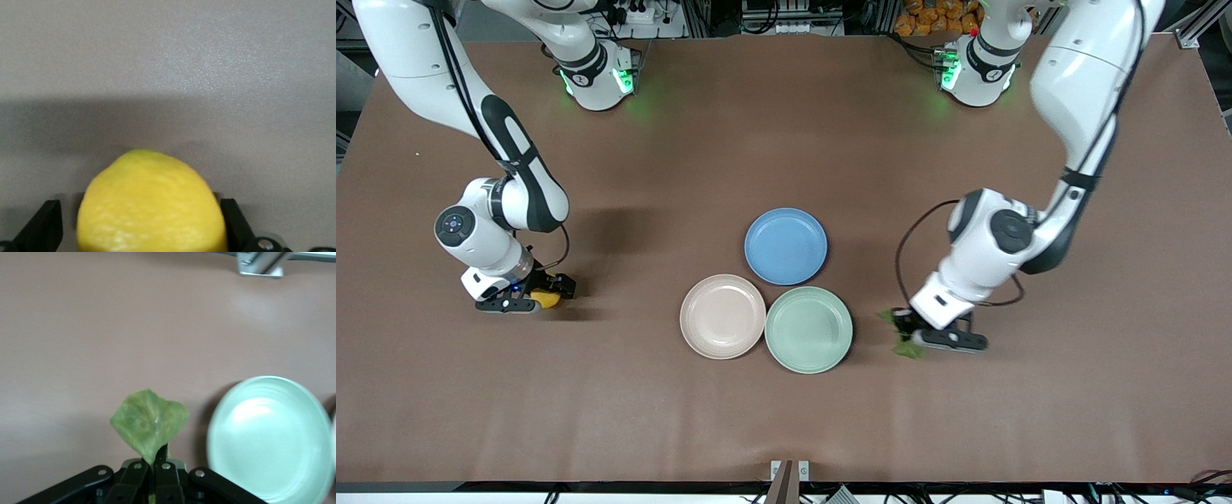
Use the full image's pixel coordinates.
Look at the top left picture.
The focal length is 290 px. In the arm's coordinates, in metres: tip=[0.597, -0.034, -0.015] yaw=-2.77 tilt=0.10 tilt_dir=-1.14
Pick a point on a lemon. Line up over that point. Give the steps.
Lemon: pixel (152, 215)
Spot straight below the gripper: (141, 205)
Error right in the picture ~ 0.007 m
Error up in the picture ~ 0.018 m (measured parallel to the ground, though from here the point appears below the landing spot)
Picture right, in the arm's axes = (cos(yaw), sin(yaw)) = (cos(-2.77), sin(-2.77)) = (-0.932, -0.363)
Picture up, in the arm's axes = (-sin(yaw), cos(yaw)) = (0.363, -0.932)
Move = error right * picture right + error up * picture up = 0.007 * (-0.932, -0.363) + 0.018 * (0.363, -0.932) = (0.000, -0.019) m
Target = tip + move = (0.597, -0.034) + (0.000, -0.019) = (0.597, -0.053) m
Distance to move = sqrt(0.000**2 + (-0.019)**2) = 0.019 m
Lined up before the move (within 0.02 m)? 0.019 < 0.02, so yes
